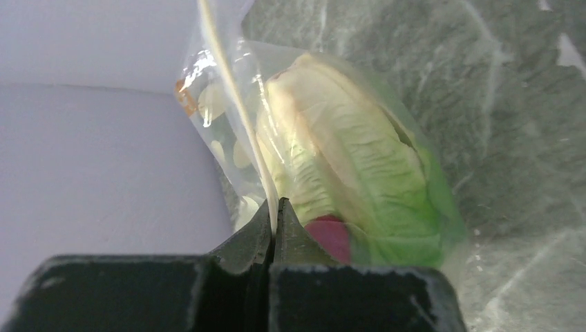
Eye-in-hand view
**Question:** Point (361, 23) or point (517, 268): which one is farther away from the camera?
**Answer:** Point (361, 23).

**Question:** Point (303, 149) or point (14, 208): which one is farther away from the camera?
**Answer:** Point (14, 208).

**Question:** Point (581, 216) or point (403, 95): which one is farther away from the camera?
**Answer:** Point (403, 95).

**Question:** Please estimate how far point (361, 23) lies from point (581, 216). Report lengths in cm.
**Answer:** 24.1 cm.

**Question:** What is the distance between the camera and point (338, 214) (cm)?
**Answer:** 16.8 cm.

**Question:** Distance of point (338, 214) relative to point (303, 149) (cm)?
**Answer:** 4.2 cm.

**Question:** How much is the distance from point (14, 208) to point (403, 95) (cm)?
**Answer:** 52.2 cm.

